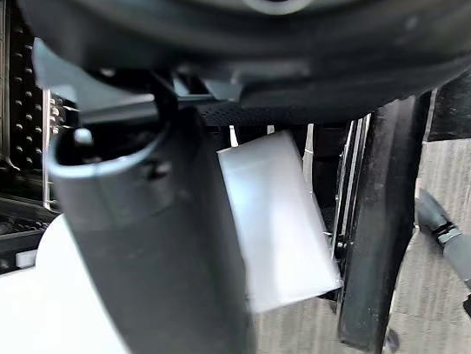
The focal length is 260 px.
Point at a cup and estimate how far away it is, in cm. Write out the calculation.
Location: (275, 220)
Edge pixels: (251, 143), (298, 301)
Apparent span = √((298 - 251)² + (301 - 143)²) = 165 px
True span ≈ 7.0 cm
Distance = focal length × true span / apparent span = 260 × 7.0 / 165 = 11.0 cm
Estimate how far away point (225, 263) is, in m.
0.063
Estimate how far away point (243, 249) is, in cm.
10.3
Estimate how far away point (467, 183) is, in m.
0.644
